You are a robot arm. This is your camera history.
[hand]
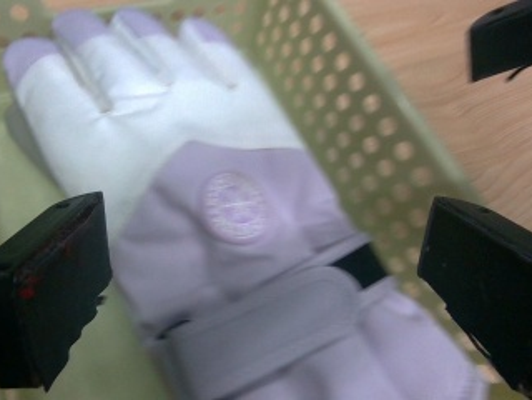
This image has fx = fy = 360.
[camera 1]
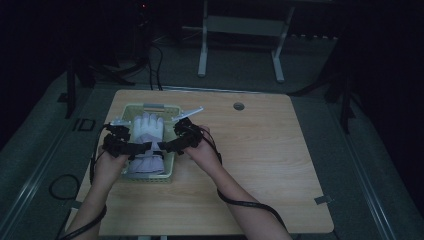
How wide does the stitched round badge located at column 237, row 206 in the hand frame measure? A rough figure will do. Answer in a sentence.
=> To grasp the stitched round badge located at column 237, row 206 in the hand frame, the gripper must open about 3 cm.
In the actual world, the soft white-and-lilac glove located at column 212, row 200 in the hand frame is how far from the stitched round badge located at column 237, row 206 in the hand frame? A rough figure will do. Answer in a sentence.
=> The segment joining the soft white-and-lilac glove located at column 212, row 200 in the hand frame and the stitched round badge located at column 237, row 206 in the hand frame has a length of 1 cm.
